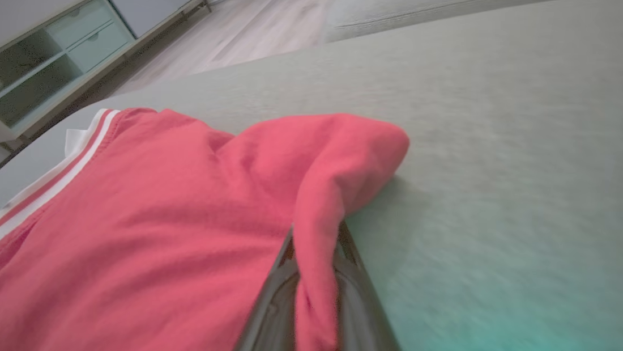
For this image, determine the depth of pixel (377,43). [m]

0.235m.

Please tell me the depth of the red cloth near (179,231) as seen from the camera. [m]

0.112m.

I need to know if the pale cabinet near (38,50) is closer than 1m to the camera. Reply YES or NO.

NO.

How far does the camera sit from pixel (380,279)? [m]

0.091m.

Straight-line distance, the pale cabinet near (38,50) to pixel (321,104)? [m]

2.134m.

Tell me if pixel (158,284) is nearer to the camera than 0.2m. Reply YES or NO.

YES.

Let me know how far beyond pixel (321,104) pixel (146,37) sits along the viewing direction. [m]

1.935m.

